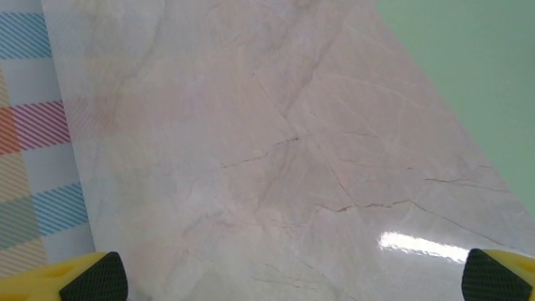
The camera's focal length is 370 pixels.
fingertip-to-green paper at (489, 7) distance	5.0 inches.
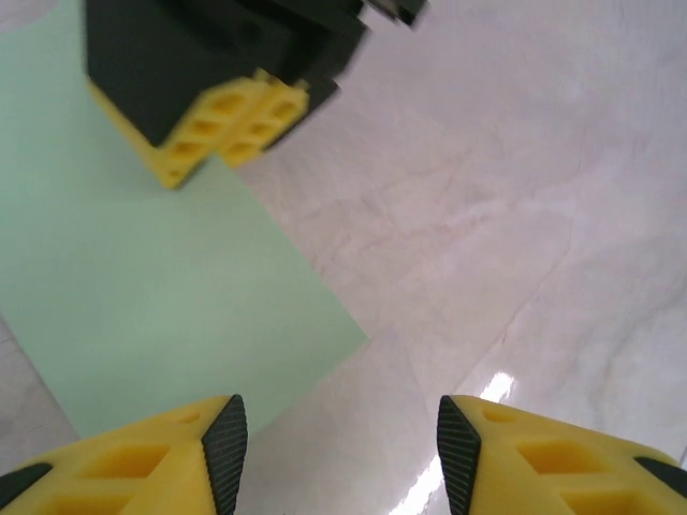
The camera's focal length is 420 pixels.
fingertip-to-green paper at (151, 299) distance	4.0 inches.
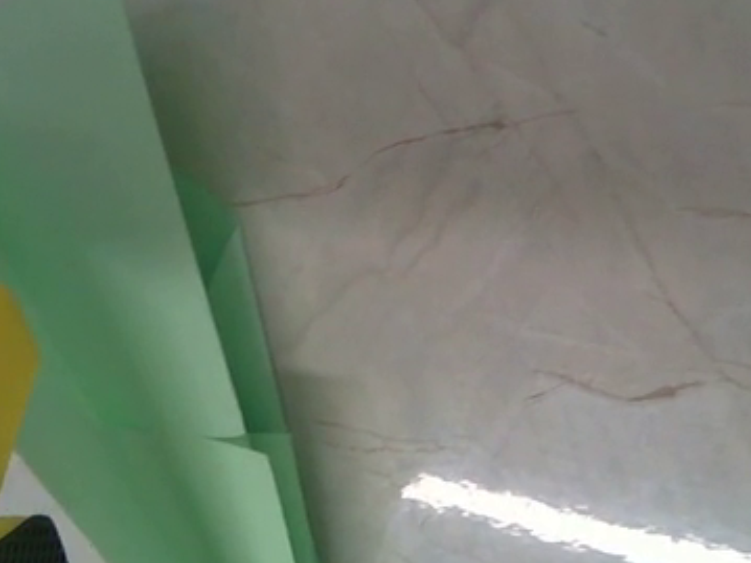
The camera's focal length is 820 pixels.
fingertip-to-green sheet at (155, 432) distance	4.3 inches.
